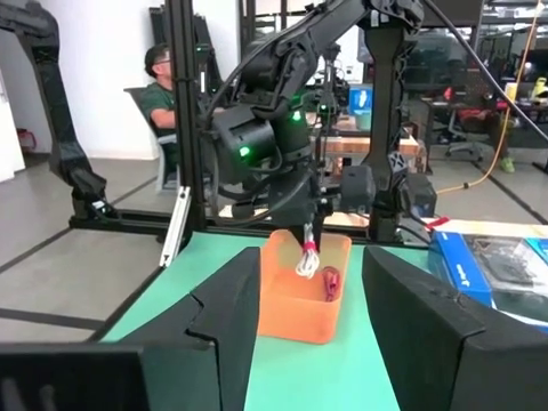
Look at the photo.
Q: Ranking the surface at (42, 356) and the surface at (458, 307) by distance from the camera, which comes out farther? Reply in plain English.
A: The surface at (458, 307) lies farther out.
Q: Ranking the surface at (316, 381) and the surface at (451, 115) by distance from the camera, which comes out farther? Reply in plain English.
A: The surface at (451, 115) lies farther out.
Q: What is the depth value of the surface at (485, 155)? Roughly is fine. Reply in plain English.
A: It's roughly 3.6 meters from the lens.
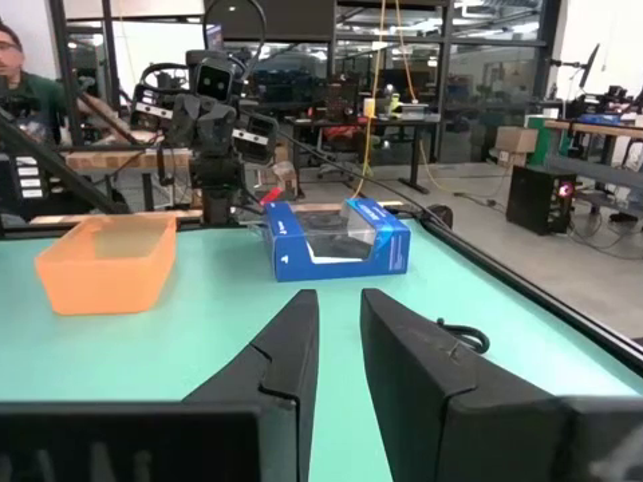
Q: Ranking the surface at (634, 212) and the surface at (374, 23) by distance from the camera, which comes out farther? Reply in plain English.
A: The surface at (374, 23) lies farther out.
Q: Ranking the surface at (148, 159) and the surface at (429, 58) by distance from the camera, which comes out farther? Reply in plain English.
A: The surface at (429, 58) lies farther out.
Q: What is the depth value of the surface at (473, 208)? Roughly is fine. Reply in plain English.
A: It's roughly 3.7 meters from the lens.
